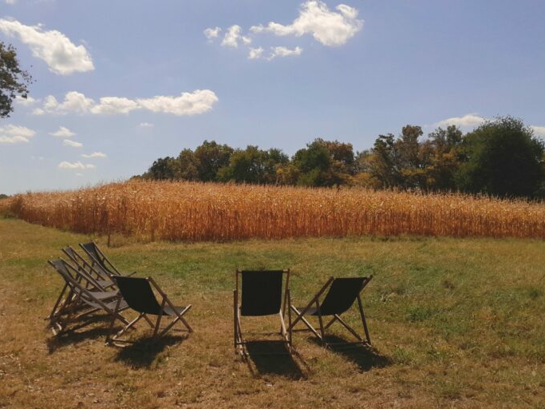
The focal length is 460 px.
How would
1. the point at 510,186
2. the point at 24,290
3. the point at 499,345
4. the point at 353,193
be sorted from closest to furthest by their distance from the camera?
the point at 499,345
the point at 24,290
the point at 353,193
the point at 510,186

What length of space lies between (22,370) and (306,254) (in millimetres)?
8521

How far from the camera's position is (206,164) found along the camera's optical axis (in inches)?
2731

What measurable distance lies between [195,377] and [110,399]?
88 centimetres

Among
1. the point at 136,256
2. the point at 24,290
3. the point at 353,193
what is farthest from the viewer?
the point at 353,193

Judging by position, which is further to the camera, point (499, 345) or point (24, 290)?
point (24, 290)

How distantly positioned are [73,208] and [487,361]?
20.8m

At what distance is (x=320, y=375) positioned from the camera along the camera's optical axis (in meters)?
4.92

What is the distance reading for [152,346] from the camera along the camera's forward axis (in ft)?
18.8

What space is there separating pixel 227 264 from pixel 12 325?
5774 mm

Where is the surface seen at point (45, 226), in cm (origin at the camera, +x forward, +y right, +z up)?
(2743, -1359, -131)

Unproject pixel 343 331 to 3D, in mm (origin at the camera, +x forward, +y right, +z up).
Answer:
(6600, 1017, -1811)

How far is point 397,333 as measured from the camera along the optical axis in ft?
21.3

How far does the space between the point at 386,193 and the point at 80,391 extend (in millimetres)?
18291

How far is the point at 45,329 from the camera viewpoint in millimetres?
6438

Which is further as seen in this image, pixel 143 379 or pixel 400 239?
pixel 400 239

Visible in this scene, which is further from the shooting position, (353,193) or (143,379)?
(353,193)

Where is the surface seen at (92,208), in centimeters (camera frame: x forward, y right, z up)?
(2011, -789, -16)

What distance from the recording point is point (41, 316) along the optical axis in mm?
7076

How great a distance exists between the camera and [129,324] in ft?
19.6

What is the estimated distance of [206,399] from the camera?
4.30 metres

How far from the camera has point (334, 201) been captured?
59.3ft

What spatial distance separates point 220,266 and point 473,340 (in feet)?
21.7
